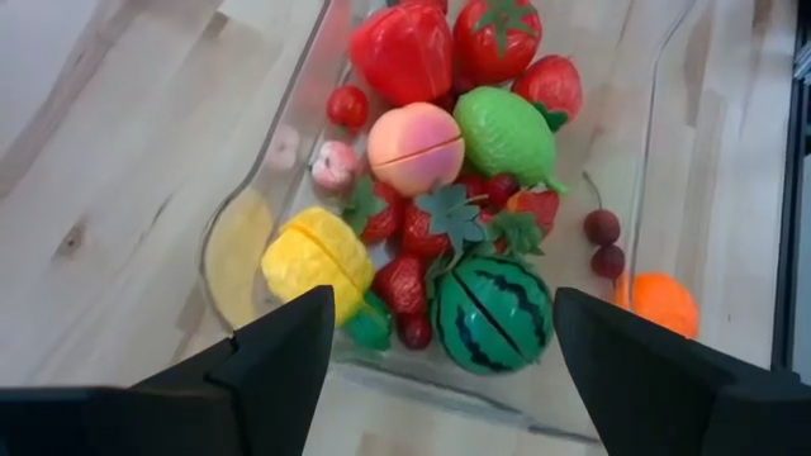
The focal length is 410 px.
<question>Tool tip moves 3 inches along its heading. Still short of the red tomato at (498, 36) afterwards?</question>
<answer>Yes</answer>
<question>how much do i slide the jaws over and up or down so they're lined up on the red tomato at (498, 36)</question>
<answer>Right: 1.7 inches, up: 3.2 inches</answer>
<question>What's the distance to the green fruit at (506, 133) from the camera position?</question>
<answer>Roughly 9.0 inches</answer>
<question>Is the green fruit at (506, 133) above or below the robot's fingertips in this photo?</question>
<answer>Above</answer>
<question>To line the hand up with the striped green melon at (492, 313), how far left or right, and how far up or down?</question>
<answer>Right: 1.1 inches, down: 1.7 inches</answer>
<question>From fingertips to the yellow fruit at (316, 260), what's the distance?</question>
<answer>Roughly 3.6 inches</answer>
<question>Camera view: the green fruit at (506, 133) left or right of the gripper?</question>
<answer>Right</answer>
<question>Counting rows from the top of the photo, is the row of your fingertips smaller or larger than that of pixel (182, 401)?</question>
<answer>Smaller</answer>
